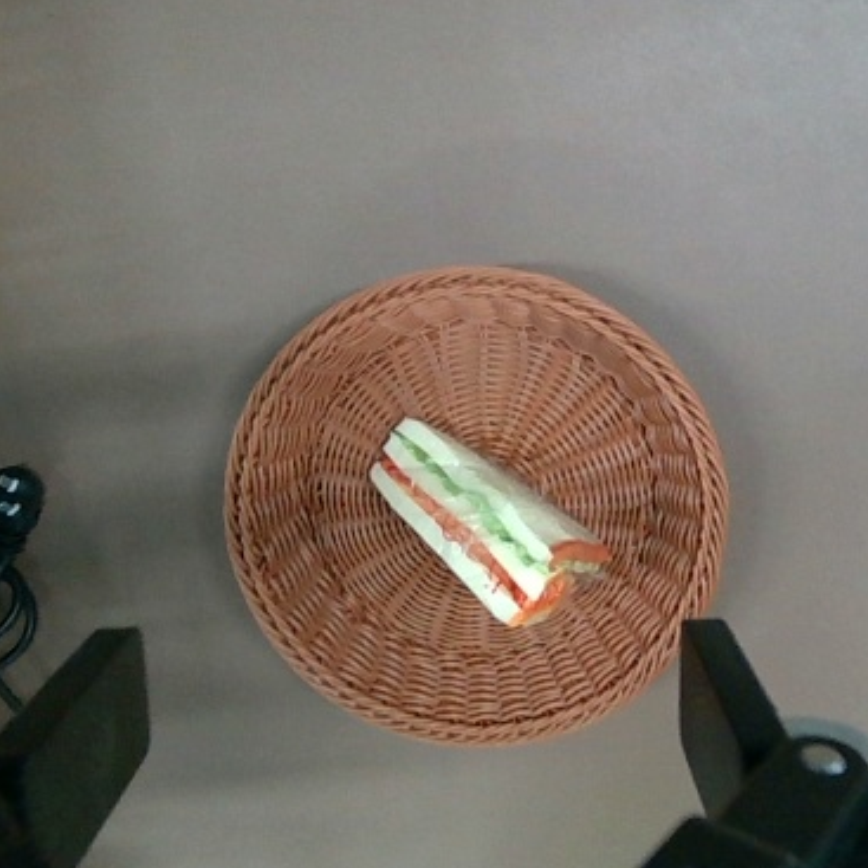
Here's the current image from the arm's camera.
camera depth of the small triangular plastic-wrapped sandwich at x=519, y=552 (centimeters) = 47.3
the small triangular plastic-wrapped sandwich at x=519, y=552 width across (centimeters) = 5.8
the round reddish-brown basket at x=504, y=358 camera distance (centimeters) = 56.1
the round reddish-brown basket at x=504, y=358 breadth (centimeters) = 29.3
